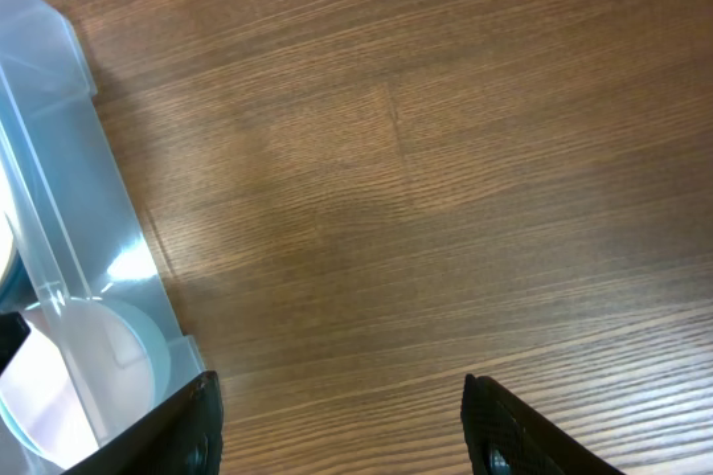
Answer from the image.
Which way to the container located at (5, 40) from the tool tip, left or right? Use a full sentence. To line up with the container located at (5, 40), the gripper must shift left.
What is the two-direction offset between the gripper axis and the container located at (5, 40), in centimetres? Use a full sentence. The in-plane displacement from the gripper axis to the container located at (5, 40) amounts to 20.1 centimetres to the left and 7.2 centimetres up.
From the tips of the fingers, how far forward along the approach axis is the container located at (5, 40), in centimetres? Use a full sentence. The container located at (5, 40) lies ahead of the gripper tips, along the gripper axis, by 19.6 centimetres.
